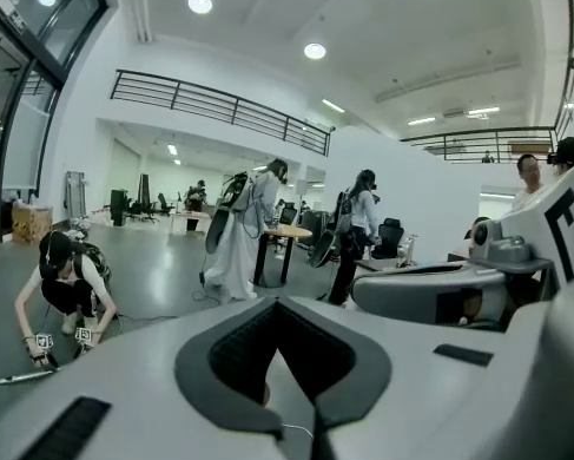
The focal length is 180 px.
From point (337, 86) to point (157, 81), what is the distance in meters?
5.51

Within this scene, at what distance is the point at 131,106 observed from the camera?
2517 millimetres

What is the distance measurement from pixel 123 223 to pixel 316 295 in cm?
524.1

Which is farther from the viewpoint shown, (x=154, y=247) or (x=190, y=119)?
(x=190, y=119)

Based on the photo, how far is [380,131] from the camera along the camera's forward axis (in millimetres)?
6498

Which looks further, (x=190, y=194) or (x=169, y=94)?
(x=190, y=194)

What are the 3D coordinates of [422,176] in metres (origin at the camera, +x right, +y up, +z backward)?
(2.663, 0.976, -2.945)

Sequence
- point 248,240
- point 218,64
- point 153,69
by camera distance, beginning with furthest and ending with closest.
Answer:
point 218,64, point 153,69, point 248,240

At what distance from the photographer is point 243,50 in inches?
129.67

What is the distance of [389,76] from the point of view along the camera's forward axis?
4.08 metres

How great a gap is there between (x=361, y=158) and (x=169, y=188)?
7065 millimetres

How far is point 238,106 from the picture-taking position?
12.330ft

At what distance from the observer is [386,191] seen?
11.682 feet

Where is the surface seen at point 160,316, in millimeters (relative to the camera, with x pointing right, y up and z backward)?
(-1021, -747, -1220)

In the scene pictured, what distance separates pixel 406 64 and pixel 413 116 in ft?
9.62

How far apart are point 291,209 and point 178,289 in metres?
3.02

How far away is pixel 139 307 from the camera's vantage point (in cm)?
121.3

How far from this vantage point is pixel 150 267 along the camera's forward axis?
1966mm

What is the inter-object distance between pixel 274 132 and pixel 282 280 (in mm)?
3898

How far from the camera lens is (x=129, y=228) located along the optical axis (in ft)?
10.94

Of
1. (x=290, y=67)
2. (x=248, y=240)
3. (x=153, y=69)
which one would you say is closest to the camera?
(x=248, y=240)

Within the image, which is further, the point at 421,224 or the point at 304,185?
the point at 304,185

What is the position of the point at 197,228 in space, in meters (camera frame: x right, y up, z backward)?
(-2.710, 0.014, -5.032)
